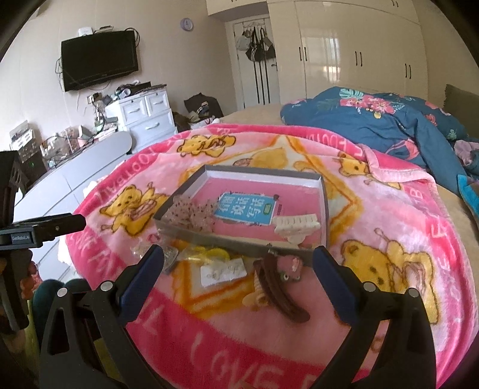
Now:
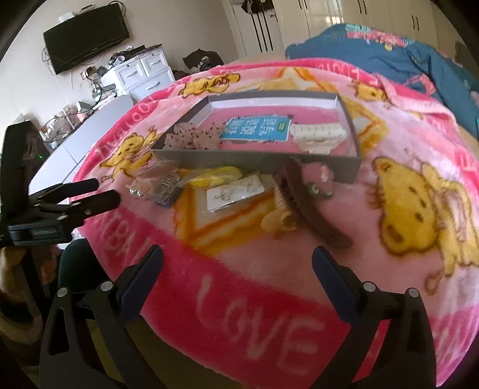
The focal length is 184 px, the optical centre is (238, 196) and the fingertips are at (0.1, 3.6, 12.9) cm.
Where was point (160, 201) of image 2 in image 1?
[161, 269]
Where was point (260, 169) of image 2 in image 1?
[244, 253]
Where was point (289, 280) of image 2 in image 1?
[259, 341]
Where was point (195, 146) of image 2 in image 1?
[191, 223]
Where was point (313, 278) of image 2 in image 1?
[277, 341]
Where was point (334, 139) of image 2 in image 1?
[309, 229]
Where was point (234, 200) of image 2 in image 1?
[222, 280]
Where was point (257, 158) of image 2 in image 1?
[242, 244]
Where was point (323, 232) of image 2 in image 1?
[287, 310]
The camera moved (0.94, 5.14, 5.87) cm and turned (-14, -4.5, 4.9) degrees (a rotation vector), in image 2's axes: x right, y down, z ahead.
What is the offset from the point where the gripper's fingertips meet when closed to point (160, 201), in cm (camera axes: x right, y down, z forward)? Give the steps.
Match in image 1: (161, 269)
Lens distortion: too large to triangulate
Estimated depth ≈ 22.6 cm
Right of the camera ≈ -10.1 cm
Down from the camera ≈ 0.6 cm
From the fingertips = (right, down, depth) - fingertips = (-10.1, 0.6, 22.6) - (0.1, 3.6, 12.9) = (-10.2, -3.0, 9.7) cm
Would the fingertips close on that exact spot? no
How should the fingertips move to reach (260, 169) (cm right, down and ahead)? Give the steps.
Match in image 1: (244, 253)
Lens distortion: too large to triangulate
Estimated depth ≈ 22.7 cm
Right of the camera = (x - centre x) × depth / focal length = (260 - 238) × 22.7 / 184 = 2.7 cm
Down from the camera = (y - centre y) × depth / focal length = (169 - 196) × 22.7 / 184 = -3.3 cm
From the fingertips = (right, down, depth) - fingertips = (2.7, -3.3, 22.7) - (0.1, 3.6, 12.9) = (2.6, -6.9, 9.8) cm
Would the fingertips close on that exact spot? no
